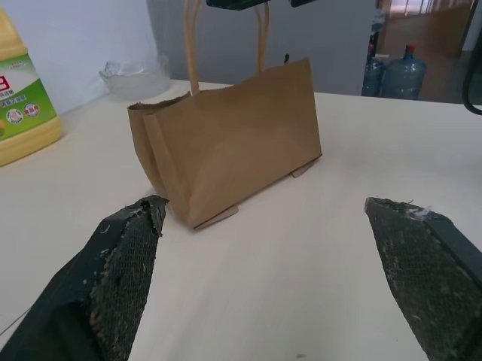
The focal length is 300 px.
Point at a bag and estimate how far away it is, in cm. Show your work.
Position in the image: (212, 147)
Opposite edges: (135, 151), (274, 68)
Apparent size = √((274 - 135)² + (151 - 68)²) = 162 px
Real size ≈ 15.9 cm
Depth = focal length · real size / apparent size = 300 · 15.9 / 162 = 29.4 cm
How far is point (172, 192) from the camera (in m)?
0.287
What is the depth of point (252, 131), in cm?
31.6
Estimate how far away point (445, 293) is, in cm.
6.5
